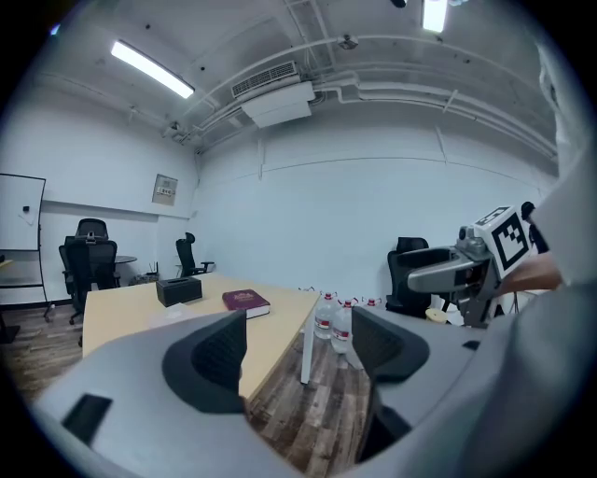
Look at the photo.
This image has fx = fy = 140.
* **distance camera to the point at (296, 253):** 1.78 m.
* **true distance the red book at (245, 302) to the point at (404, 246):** 1.43 m.
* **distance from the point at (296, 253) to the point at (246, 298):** 1.20 m.
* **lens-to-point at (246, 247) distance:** 2.05 m.
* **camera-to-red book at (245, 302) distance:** 0.56 m.
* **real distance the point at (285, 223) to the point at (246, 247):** 0.74 m.
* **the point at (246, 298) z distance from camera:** 0.60 m.
